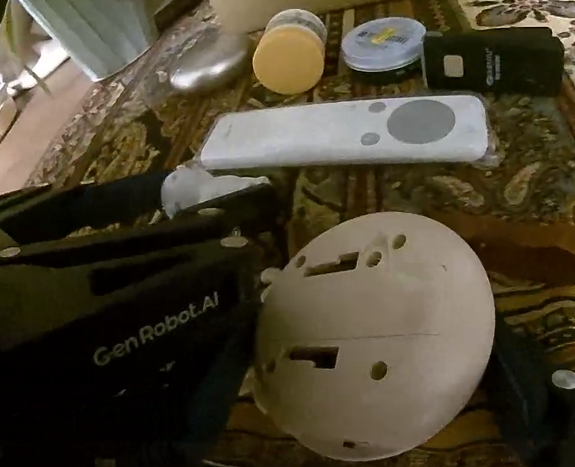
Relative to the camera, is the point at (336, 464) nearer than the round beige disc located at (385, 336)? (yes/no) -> no
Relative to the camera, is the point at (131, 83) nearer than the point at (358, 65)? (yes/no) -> no
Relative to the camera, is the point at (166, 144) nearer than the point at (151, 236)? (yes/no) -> no
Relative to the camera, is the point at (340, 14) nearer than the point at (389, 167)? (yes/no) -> no
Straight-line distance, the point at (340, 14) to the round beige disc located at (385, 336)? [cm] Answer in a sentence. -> My estimate is 26.5 cm.
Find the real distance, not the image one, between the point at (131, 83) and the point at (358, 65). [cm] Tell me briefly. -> Around 23.9 cm.
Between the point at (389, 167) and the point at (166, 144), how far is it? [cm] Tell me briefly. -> About 14.7 cm, straight-line.
